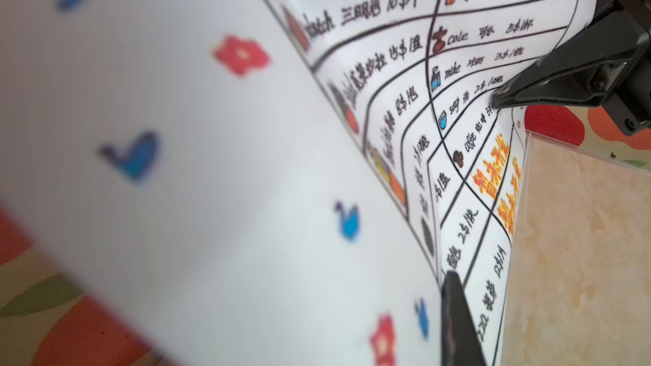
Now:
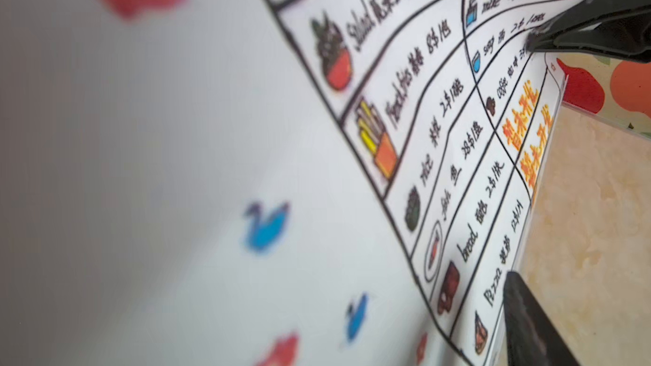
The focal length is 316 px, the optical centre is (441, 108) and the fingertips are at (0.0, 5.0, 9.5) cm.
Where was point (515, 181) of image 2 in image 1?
[494, 227]
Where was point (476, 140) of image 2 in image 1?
[444, 190]
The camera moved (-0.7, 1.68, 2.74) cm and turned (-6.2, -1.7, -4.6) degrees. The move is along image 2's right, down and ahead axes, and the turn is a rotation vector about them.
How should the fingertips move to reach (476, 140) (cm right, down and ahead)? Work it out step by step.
Match in image 1: (444, 190)
Lens distortion: small, but non-square pixels can throw off triangulation
Depth ≈ 12.8 cm
Right of the camera = (x - centre x) * depth / focal length = (476 - 441) * 12.8 / 316 = 1.4 cm
Down from the camera = (y - centre y) * depth / focal length = (140 - 108) * 12.8 / 316 = 1.3 cm
From the fingertips = (right, down, depth) - fingertips = (1.4, 1.3, 12.8) - (0.0, 5.0, 9.5) = (1.4, -3.7, 3.3) cm
Between the fingers? no
